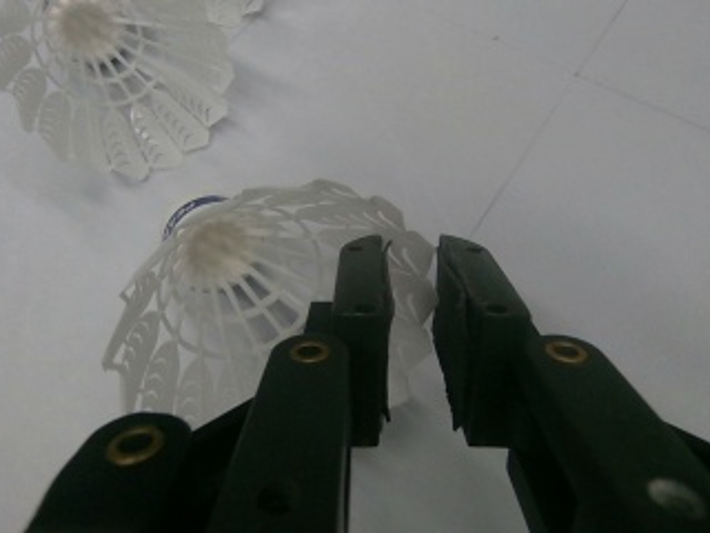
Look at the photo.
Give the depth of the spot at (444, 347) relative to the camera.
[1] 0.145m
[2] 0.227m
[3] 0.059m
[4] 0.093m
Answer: [4] 0.093m
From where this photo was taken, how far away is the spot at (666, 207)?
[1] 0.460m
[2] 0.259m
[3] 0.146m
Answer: [3] 0.146m
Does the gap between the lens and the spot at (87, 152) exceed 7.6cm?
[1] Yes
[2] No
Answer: [1] Yes
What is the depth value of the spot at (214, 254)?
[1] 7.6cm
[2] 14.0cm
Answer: [2] 14.0cm
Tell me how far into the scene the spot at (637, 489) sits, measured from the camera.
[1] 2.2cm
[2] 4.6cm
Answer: [2] 4.6cm
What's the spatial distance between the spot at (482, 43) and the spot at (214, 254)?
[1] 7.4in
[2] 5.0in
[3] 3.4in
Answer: [2] 5.0in
